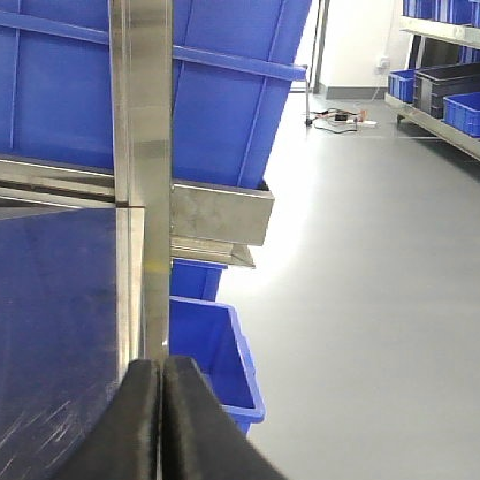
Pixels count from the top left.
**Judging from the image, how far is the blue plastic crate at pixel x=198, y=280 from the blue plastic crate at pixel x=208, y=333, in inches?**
~6.4in

